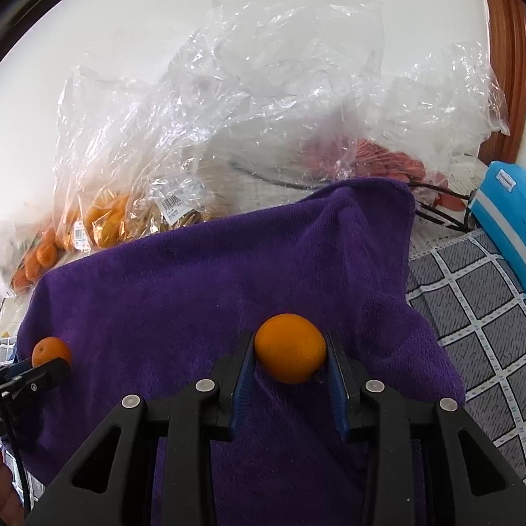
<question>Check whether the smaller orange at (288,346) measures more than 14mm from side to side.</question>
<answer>Yes.</answer>
